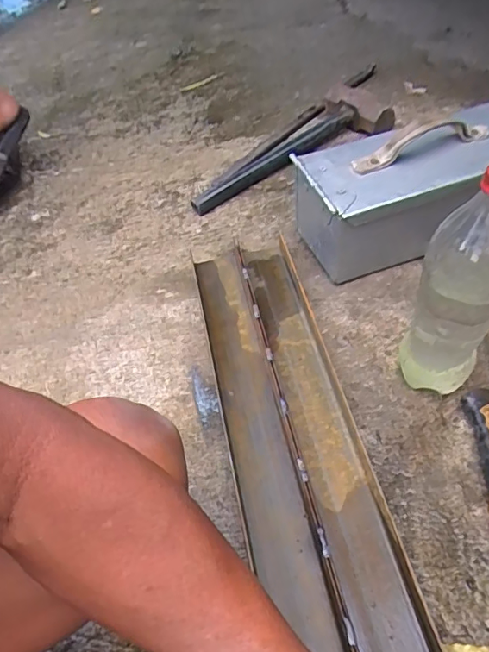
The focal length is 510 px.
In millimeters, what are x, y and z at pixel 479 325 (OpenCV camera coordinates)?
(240, 0, 517)

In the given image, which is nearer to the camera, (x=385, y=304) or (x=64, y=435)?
(x=64, y=435)

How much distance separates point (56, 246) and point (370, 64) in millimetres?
773

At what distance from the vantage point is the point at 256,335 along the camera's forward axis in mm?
707

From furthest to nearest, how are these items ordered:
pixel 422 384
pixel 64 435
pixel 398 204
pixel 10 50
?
pixel 10 50 → pixel 398 204 → pixel 422 384 → pixel 64 435

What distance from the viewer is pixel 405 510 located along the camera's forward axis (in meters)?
0.54

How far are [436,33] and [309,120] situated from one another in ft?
1.53

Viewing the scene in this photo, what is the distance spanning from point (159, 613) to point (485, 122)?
2.523ft

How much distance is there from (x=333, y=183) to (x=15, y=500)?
0.59 metres

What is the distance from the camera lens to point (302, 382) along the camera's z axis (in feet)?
2.16

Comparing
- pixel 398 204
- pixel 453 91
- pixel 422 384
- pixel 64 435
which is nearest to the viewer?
pixel 64 435

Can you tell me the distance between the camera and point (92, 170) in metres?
1.10

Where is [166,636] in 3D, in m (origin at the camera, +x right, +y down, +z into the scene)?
(-0.038, 0.151, 0.242)

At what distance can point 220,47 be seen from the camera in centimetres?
135.5

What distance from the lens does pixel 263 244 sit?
863 mm

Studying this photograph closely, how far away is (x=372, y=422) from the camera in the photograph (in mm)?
613

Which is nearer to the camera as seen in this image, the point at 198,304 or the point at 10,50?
the point at 198,304

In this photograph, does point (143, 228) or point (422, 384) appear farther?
point (143, 228)

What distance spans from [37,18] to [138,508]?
6.560ft

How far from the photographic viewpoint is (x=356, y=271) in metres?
0.76

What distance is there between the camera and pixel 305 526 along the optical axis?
531mm

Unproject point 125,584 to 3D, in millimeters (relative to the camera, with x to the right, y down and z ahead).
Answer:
(-56, 121, 235)

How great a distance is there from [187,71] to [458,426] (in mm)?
1092
